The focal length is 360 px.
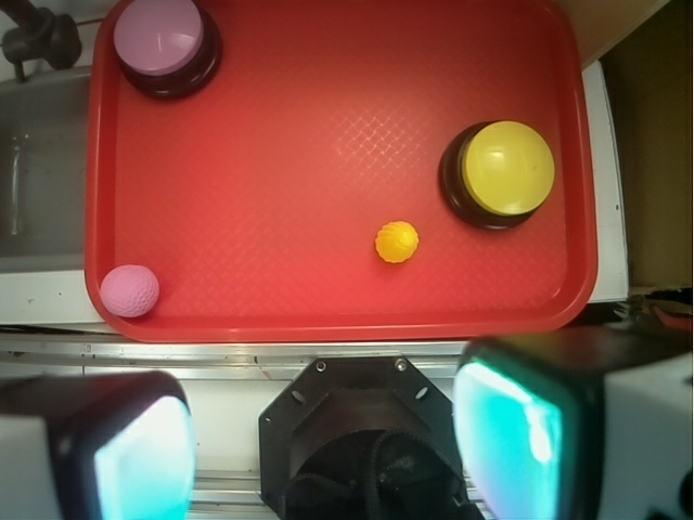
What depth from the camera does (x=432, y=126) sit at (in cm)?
29.8

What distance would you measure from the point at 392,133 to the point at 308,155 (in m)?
0.07

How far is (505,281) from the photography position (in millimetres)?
291

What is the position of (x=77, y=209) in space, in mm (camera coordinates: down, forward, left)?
(-48, 298, 219)

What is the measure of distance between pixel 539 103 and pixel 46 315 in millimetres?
463

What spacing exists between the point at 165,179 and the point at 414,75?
230 millimetres

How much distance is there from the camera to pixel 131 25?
0.26m

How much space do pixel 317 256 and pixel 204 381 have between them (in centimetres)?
13.5

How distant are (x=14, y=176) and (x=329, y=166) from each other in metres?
0.29

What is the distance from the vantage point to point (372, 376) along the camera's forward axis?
0.27 meters

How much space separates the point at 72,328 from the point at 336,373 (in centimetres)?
22.3

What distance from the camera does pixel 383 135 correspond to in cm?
29.9

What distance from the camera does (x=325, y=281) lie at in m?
0.29

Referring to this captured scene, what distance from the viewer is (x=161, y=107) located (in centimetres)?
29.9

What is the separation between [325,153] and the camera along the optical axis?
298 millimetres

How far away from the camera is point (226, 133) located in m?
0.30

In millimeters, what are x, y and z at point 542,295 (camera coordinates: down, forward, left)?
(25, 291, -177)

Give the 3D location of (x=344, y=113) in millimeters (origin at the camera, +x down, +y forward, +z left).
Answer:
(-128, 300, -12)
